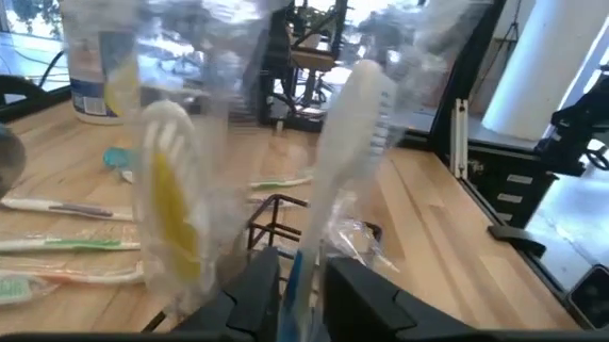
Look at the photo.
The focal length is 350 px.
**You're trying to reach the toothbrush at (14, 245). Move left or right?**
left

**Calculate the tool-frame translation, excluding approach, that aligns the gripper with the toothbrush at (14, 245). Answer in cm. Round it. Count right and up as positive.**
-23, -8

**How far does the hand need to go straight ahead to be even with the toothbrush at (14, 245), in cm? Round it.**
16

